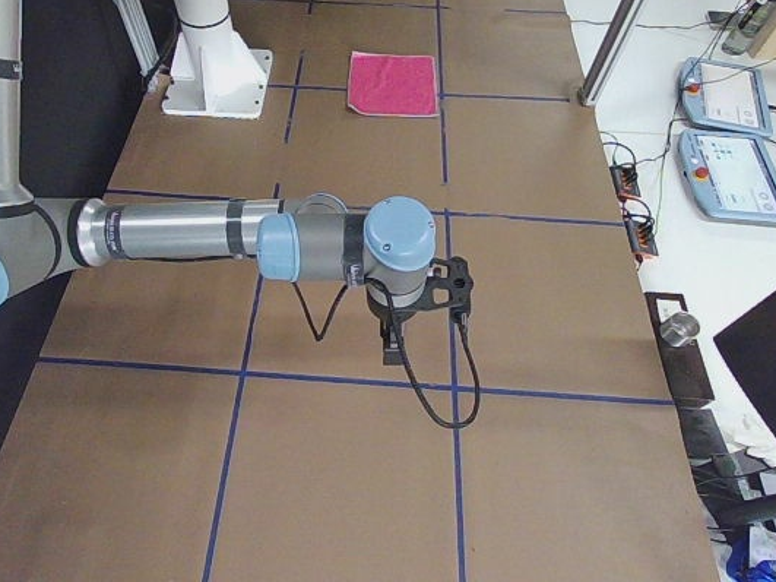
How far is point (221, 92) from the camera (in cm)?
142.7
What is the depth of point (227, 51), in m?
1.350
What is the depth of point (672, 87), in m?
1.634
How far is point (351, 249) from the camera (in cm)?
57.4
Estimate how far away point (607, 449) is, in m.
0.940
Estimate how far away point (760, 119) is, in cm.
151.1
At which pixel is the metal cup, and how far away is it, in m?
(681, 329), 1.080 m
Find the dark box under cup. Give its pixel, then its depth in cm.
(689, 376), 105.5 cm
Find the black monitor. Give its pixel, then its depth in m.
(770, 347), 0.883 m
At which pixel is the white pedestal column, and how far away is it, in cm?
(212, 72), 136.2 cm
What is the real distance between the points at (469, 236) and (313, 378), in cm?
46.5
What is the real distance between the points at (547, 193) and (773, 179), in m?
0.647
